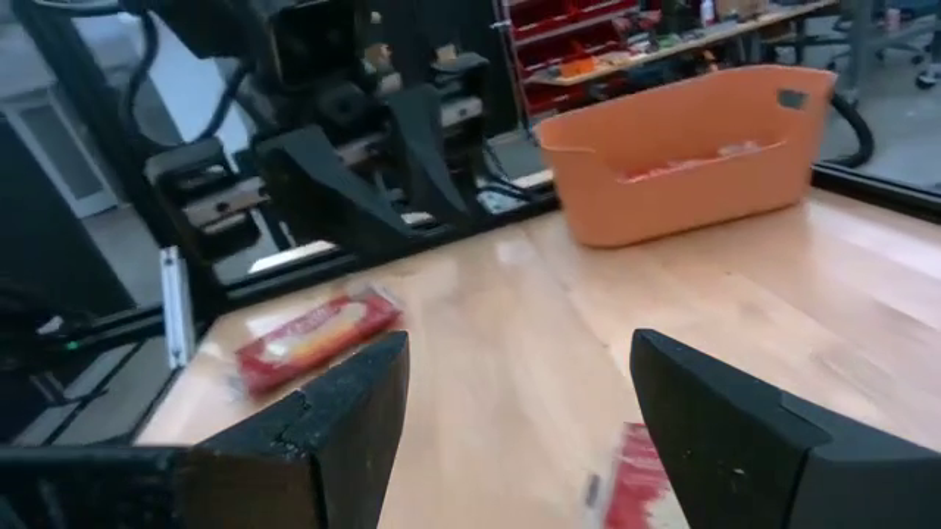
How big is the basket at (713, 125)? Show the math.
Physical span ≈ 25.0 cm
Opposite edges: (556, 185), (823, 122)
Span in the image = √((823 - 556)² + (185 - 122)²) = 274 px
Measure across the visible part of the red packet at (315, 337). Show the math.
Physical span ≈ 15.8 cm
Opposite edges: (241, 378), (390, 298)
Span in the image = √((390 - 241)² + (378 - 298)²) = 169 px
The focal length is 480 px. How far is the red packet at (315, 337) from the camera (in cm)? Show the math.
Depth = focal length × physical span / span in the image = 480 × 15.8 / 169 = 44.9 cm
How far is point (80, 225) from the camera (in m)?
2.721
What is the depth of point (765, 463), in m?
0.064
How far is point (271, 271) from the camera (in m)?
0.653
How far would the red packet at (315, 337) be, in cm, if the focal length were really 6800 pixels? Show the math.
Depth = focal length × physical span / span in the image = 6800 × 15.8 / 169 = 635.7 cm
